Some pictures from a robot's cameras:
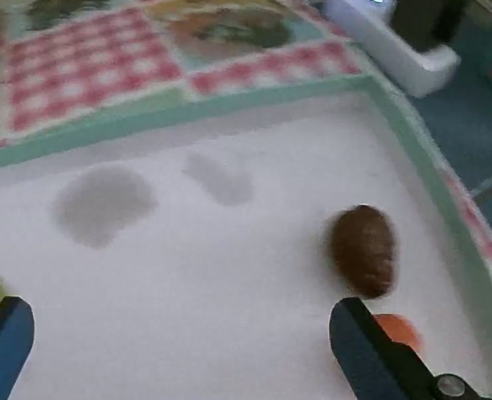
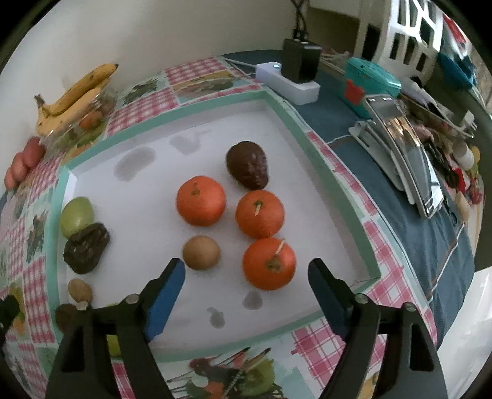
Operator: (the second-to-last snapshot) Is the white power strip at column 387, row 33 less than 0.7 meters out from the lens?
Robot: Yes.
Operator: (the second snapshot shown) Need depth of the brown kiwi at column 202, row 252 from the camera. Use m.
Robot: 0.126 meters.
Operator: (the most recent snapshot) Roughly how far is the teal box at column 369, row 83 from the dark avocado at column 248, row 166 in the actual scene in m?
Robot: 0.231 meters.
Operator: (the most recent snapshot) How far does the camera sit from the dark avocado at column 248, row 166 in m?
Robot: 0.152 meters.
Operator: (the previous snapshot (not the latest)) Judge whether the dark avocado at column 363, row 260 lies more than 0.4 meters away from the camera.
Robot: No.
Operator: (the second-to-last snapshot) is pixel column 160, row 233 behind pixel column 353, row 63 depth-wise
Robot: No.
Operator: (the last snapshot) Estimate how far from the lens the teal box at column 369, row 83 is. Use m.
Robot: 0.179 meters.
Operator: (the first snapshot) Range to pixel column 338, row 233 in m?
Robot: 0.193 meters.
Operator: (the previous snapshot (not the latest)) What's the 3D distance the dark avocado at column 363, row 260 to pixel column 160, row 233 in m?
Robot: 0.105 meters.
